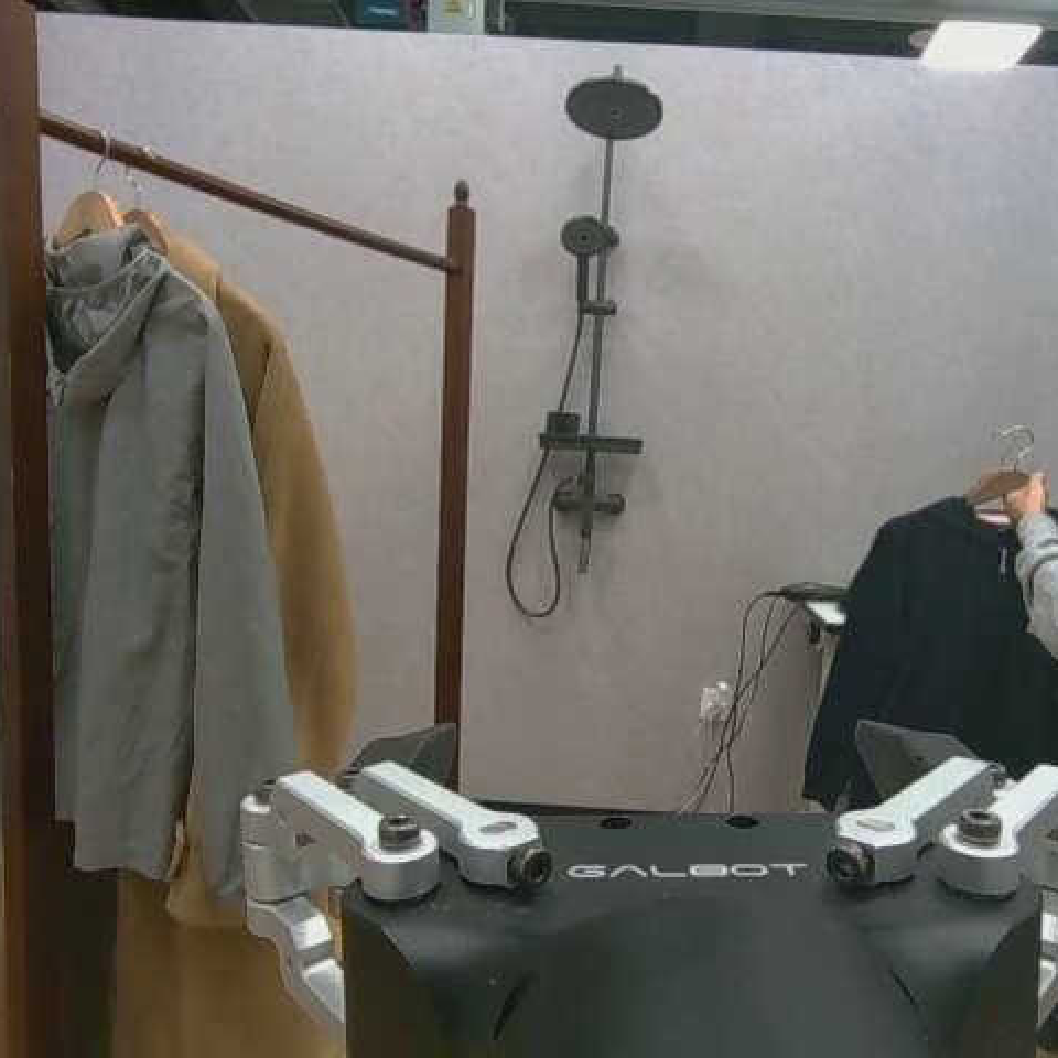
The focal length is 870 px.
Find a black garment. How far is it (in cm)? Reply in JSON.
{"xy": [935, 655], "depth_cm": 165.2}
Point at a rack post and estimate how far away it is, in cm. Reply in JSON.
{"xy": [34, 849], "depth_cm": 95.7}
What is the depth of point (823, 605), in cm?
212.6
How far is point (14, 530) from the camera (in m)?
0.908
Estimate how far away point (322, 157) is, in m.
2.360
